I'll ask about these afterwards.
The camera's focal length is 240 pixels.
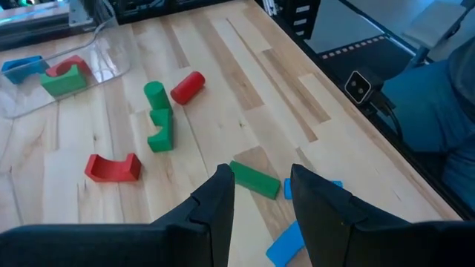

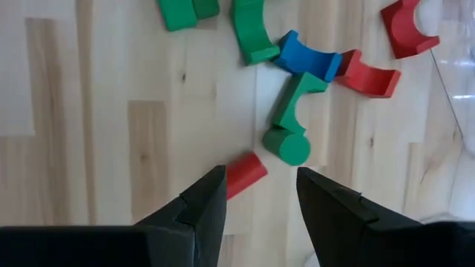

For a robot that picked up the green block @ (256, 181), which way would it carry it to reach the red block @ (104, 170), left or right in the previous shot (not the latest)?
Left.
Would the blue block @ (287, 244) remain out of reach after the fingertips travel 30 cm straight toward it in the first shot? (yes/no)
No.
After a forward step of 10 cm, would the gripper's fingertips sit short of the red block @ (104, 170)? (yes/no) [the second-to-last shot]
Yes.
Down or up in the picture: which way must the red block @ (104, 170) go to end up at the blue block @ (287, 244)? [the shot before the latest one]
Down.
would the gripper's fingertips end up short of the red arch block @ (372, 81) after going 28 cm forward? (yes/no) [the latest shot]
No.
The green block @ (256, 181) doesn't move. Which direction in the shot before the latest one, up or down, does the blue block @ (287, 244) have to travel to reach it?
Up.
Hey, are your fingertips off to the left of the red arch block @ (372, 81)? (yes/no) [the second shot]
Yes.
